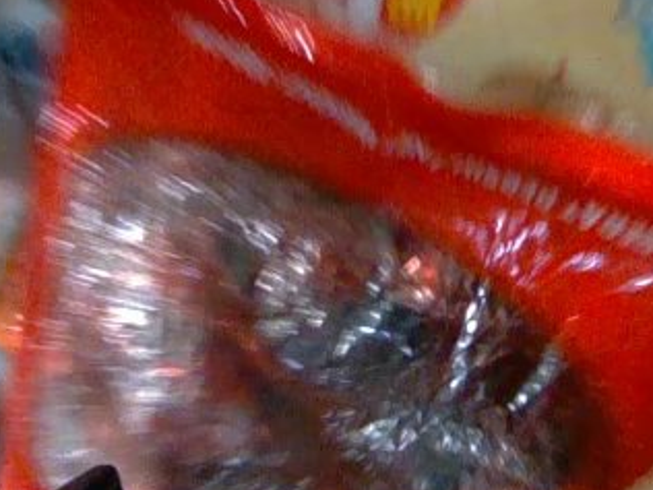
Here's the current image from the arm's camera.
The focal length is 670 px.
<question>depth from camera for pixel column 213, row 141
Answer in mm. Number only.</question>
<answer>93</answer>
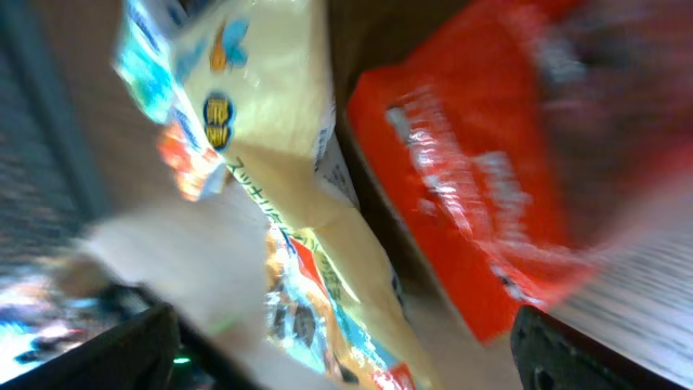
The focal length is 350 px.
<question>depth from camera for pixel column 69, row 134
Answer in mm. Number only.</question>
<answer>448</answer>
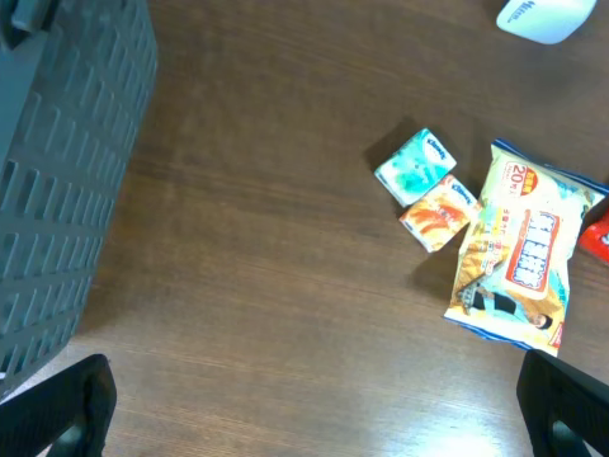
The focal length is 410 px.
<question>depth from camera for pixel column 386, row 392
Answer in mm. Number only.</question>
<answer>453</answer>
